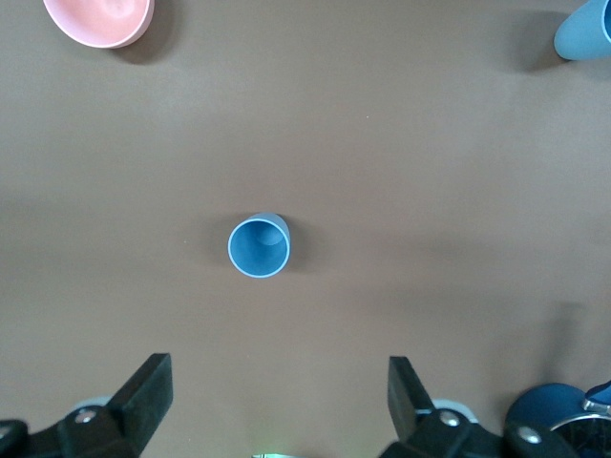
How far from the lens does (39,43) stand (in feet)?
1.697

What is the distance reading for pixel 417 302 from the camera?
59.9cm

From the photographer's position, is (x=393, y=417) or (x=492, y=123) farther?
(x=492, y=123)

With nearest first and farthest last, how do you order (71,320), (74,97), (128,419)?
1. (128,419)
2. (74,97)
3. (71,320)

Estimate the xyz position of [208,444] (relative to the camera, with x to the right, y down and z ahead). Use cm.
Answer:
(-18.4, 39.6, 67.8)

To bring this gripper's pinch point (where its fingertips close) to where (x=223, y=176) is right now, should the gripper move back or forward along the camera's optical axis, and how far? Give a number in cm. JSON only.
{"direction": "forward", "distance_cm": 39.3}

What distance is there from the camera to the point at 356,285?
1.950 ft

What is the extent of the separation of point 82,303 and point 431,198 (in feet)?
1.940

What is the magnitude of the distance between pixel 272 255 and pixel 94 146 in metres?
0.314

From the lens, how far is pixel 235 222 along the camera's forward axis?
57.4 centimetres

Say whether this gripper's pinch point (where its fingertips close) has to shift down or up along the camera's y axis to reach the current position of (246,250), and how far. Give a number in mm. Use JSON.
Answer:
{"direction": "up", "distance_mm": 31}

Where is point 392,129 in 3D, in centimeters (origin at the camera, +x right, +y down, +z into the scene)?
(12.3, -14.7, 53.4)

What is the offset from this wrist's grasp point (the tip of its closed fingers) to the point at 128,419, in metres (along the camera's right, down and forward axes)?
(-0.045, -0.001, -0.050)

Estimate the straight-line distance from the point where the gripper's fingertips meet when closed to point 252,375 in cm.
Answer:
52.0

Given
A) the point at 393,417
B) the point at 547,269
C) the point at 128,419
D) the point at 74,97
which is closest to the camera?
the point at 128,419

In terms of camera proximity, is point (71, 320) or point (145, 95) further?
point (71, 320)

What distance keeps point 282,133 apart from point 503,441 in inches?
19.37

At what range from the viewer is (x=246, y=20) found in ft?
1.654

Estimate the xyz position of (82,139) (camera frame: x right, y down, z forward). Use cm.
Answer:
(-33.7, -13.6, 54.8)

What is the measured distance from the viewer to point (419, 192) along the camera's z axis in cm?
55.6

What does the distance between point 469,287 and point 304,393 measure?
33.4 cm

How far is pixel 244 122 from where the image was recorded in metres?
0.537

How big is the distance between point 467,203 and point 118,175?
531 mm

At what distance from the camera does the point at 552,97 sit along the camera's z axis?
1.702 ft

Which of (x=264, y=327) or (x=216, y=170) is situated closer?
(x=216, y=170)

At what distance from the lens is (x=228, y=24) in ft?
1.659

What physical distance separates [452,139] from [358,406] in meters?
0.475
